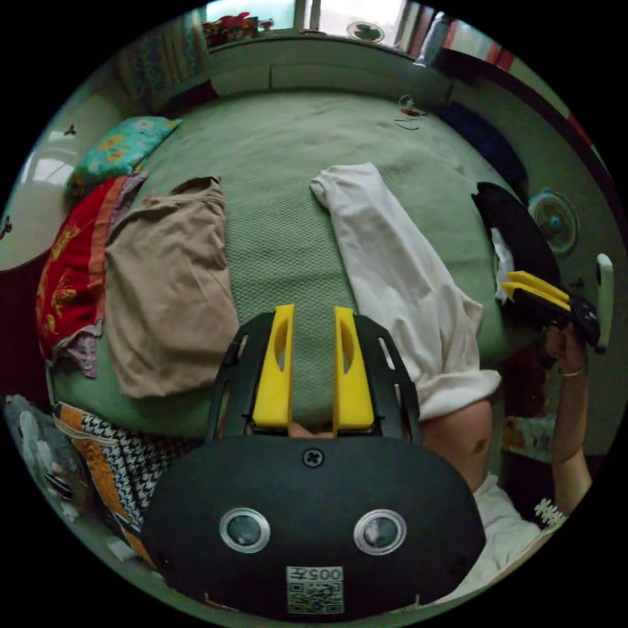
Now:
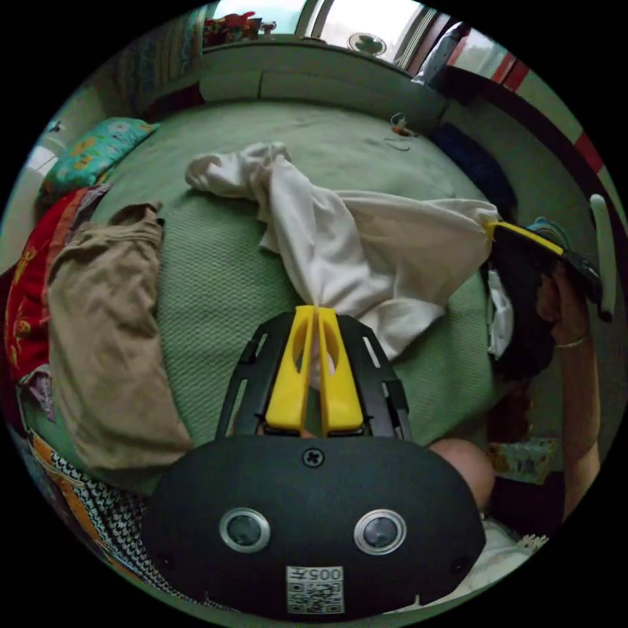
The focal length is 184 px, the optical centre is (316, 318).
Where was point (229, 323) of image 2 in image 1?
[284, 259]
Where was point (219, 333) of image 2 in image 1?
[276, 266]
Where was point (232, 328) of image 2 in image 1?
[286, 262]
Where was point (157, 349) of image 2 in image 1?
[227, 278]
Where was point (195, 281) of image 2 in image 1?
[255, 232]
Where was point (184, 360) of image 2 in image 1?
[247, 288]
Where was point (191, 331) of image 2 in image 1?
[254, 266]
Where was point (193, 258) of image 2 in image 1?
[250, 216]
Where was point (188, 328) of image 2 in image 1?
[250, 264]
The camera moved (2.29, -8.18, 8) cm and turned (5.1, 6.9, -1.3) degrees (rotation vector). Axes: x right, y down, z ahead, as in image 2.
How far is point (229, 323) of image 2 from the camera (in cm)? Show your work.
Match in image 1: (284, 259)
Lens distortion: too large to triangulate
Depth by eye: about 22.2 cm
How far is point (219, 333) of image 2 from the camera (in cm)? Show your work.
Match in image 1: (276, 266)
Lens distortion: too large to triangulate
Depth by eye: about 21.6 cm
